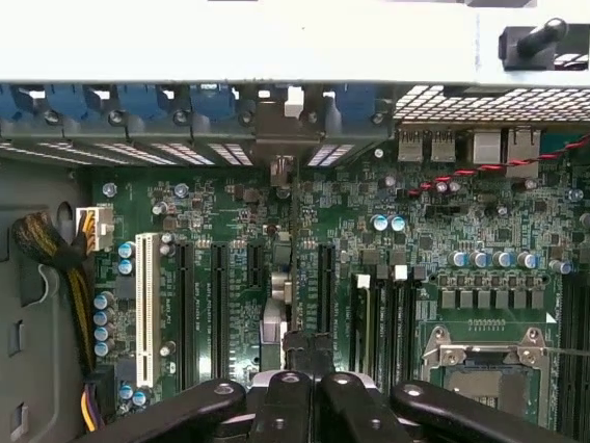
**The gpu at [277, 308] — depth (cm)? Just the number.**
17.6

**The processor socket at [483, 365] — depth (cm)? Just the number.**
24.2

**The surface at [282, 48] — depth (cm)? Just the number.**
8.5

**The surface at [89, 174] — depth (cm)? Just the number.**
23.0

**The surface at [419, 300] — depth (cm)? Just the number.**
24.1

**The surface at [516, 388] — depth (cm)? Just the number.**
24.4

